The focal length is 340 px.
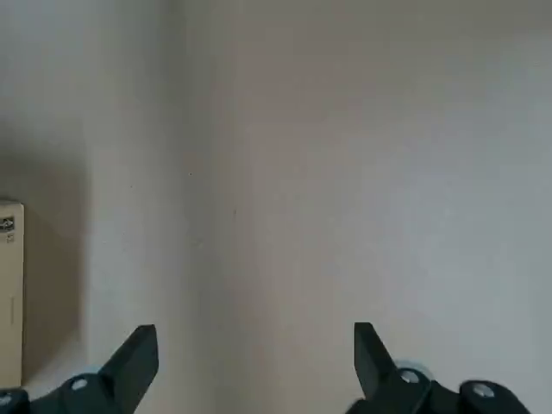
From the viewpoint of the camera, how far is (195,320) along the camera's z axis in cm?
57.7

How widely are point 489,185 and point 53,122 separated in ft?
2.398

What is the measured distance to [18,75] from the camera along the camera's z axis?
1.750ft

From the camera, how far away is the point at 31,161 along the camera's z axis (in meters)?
0.549

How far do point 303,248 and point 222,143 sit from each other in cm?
22.2

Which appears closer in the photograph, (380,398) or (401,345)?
(380,398)

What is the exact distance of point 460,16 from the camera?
1.784 feet

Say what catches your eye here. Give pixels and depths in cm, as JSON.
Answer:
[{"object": "box", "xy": [9, 293], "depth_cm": 51.7}]

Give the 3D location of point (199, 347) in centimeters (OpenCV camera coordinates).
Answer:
(-13.5, 24.2, 58.1)

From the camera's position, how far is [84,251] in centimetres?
56.5

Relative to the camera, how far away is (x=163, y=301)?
57.5 centimetres

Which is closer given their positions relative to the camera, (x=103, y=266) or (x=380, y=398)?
(x=380, y=398)

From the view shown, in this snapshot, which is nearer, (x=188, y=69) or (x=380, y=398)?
(x=380, y=398)

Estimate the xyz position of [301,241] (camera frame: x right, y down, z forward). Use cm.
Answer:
(4.1, 5.7, 57.2)

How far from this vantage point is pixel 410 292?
572 millimetres

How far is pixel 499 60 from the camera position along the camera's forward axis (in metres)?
0.551

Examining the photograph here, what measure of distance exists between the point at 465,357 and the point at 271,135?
0.515 metres
